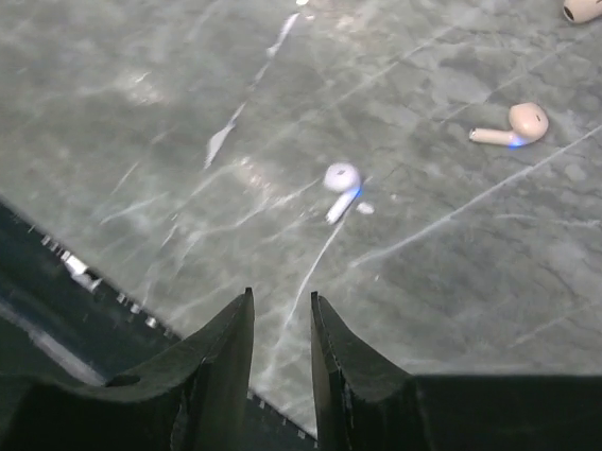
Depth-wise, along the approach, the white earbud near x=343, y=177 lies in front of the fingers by 8.1 cm.
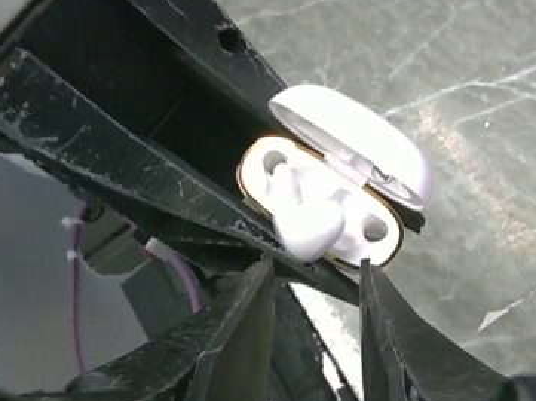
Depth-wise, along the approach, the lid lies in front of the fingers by 3.5 cm.
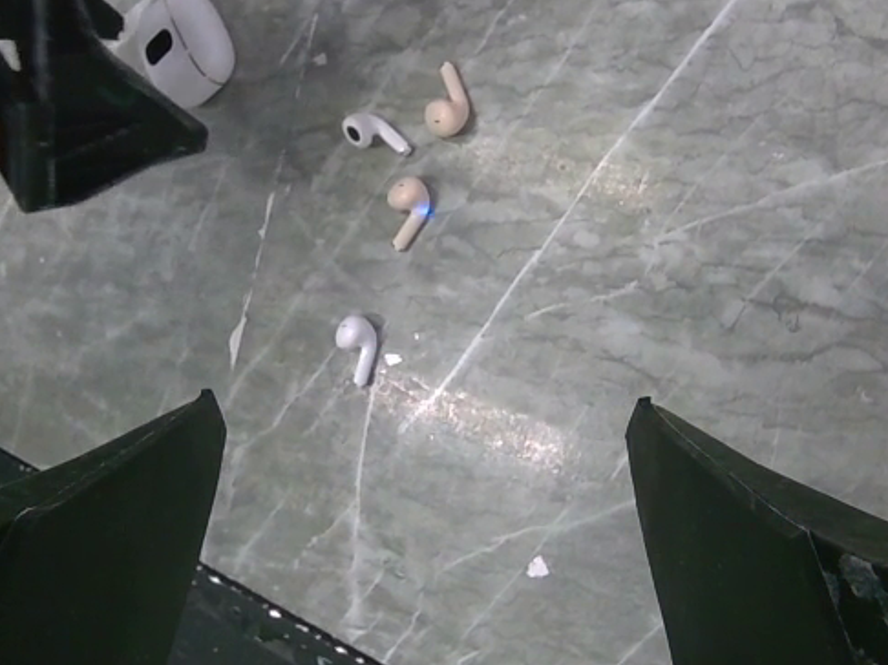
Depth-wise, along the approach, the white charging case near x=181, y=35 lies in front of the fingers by 26.5 cm.
